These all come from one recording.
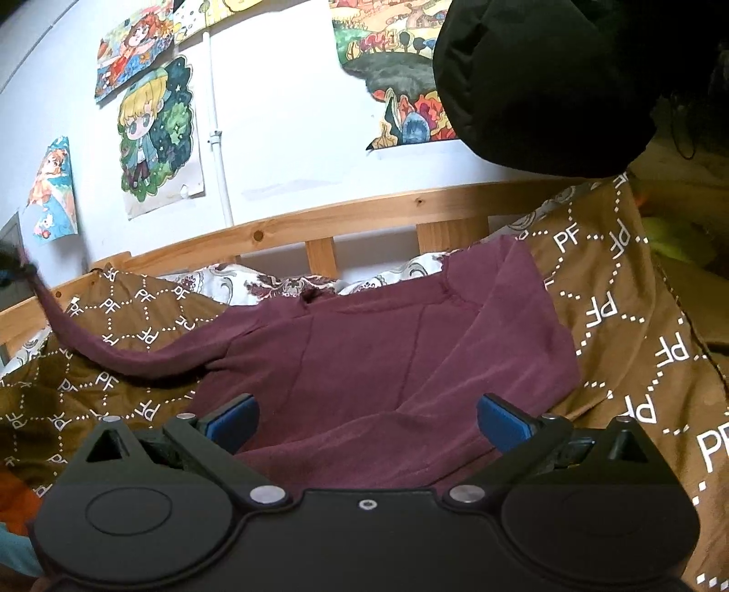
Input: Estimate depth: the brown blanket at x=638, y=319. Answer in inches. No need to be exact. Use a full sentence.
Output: By my estimate, the brown blanket at x=638, y=319 is 9in from the camera.
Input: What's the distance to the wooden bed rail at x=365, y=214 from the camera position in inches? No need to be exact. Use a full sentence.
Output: The range from the camera to the wooden bed rail at x=365, y=214 is 22in.
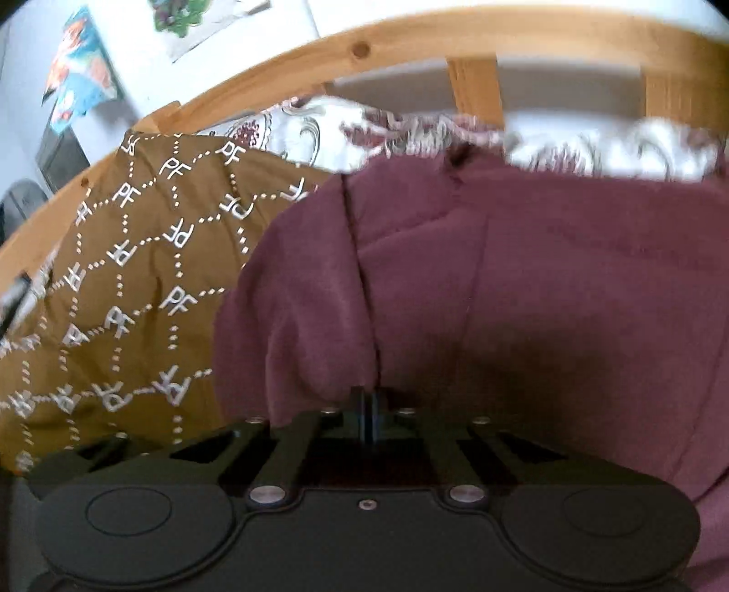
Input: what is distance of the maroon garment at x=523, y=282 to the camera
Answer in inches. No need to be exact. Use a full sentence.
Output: In this image, the depth of the maroon garment at x=523, y=282 is roughly 6in.
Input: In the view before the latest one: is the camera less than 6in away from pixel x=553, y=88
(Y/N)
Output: N
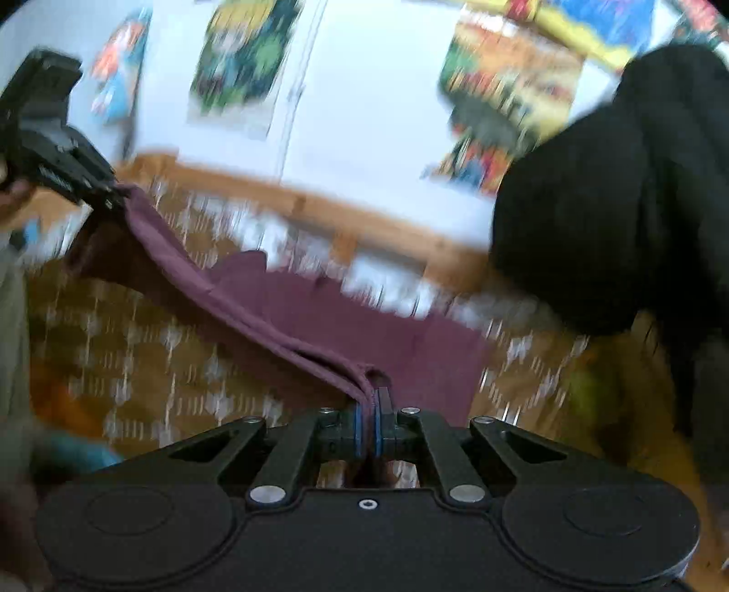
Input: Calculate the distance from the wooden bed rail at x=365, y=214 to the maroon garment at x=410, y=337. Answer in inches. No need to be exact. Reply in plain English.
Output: Straight-line distance, the wooden bed rail at x=365, y=214 to the maroon garment at x=410, y=337: 10in.
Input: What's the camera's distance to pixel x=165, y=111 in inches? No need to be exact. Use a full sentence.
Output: The distance from the camera to pixel x=165, y=111 is 27in.
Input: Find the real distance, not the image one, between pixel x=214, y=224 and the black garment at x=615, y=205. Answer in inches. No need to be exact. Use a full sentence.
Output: The real-world distance between pixel x=214, y=224 and the black garment at x=615, y=205 is approximately 26in.
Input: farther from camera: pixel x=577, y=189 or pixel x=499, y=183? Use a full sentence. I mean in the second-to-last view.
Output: From the camera's viewpoint, the farther of pixel x=577, y=189 and pixel x=499, y=183 is pixel x=499, y=183.
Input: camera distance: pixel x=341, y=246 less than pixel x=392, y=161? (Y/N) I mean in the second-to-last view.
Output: Y
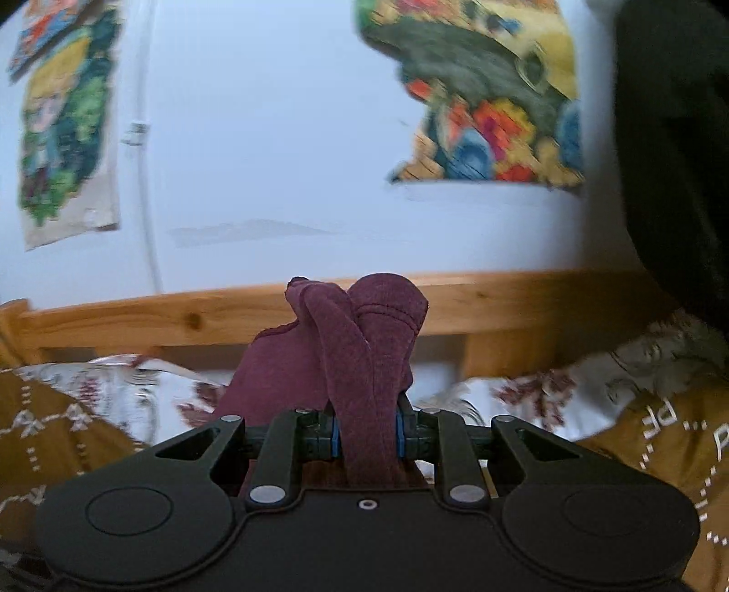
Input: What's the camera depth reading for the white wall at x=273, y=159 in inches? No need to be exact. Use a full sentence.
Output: The distance from the camera to the white wall at x=273, y=159 is 13in.
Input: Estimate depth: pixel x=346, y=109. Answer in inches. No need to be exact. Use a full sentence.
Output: From the viewpoint of this photo, pixel x=346, y=109 is 13in away.
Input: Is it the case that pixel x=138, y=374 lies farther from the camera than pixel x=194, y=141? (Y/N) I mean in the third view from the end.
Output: N
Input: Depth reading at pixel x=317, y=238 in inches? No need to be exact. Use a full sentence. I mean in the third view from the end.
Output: The range from the camera to pixel x=317, y=238 is 9in.
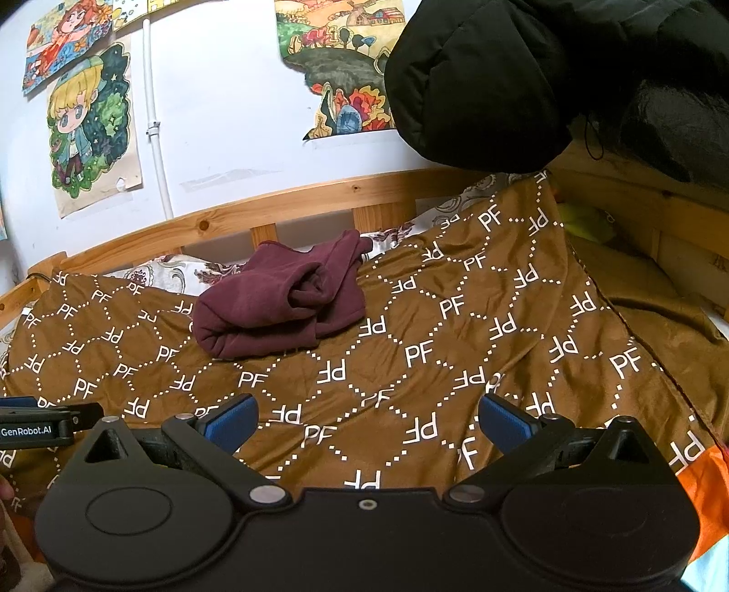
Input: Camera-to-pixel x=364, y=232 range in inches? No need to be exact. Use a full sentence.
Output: The camera sees pixel x=364, y=232 at a depth of 25in.
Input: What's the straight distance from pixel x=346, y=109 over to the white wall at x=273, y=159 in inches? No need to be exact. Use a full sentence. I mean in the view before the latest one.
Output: distance from pixel x=346, y=109 to the white wall at x=273, y=159 is roughly 4in
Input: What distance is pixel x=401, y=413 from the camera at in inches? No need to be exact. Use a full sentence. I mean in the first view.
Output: Pixel x=401, y=413 is at a depth of 10in.
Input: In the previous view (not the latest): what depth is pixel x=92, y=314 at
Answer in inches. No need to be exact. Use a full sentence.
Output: In camera coordinates, pixel x=92, y=314 has a depth of 13in.
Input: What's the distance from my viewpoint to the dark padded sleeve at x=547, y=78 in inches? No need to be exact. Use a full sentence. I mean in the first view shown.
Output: Looking through the camera, the dark padded sleeve at x=547, y=78 is about 9in away.
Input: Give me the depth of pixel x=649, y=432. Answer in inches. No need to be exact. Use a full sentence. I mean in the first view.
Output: Pixel x=649, y=432 has a depth from the camera of 6in.
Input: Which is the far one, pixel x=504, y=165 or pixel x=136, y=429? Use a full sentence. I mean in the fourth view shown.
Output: Of pixel x=504, y=165 and pixel x=136, y=429, the more distant from the viewpoint is pixel x=504, y=165.
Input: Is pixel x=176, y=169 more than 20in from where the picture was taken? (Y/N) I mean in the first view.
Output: Y
